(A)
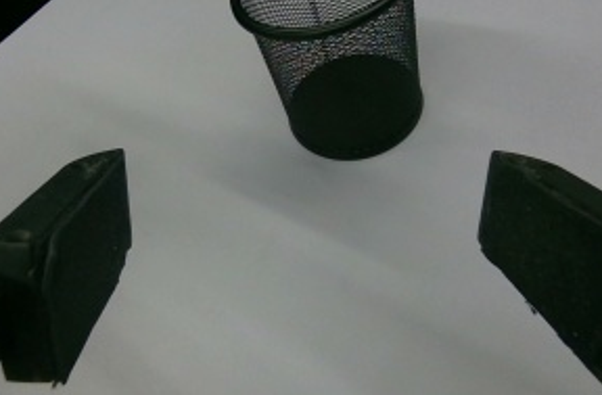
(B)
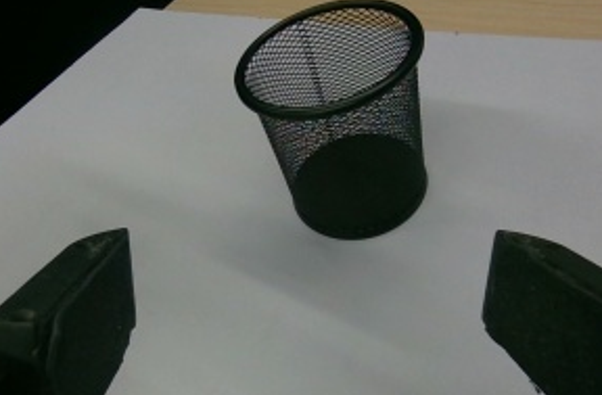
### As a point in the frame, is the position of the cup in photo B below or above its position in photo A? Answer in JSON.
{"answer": "below"}

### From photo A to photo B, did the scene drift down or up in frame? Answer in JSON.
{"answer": "down"}

